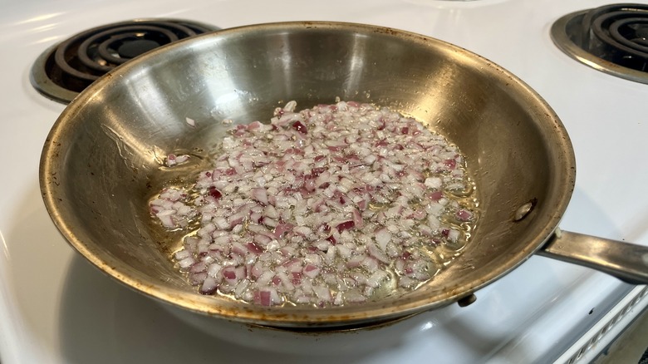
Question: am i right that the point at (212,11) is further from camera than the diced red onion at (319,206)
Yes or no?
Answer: Yes.

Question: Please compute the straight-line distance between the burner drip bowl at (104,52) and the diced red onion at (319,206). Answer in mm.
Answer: 202

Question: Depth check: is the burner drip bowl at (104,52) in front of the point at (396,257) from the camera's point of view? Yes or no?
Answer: No.

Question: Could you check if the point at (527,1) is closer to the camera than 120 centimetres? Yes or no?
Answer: Yes.

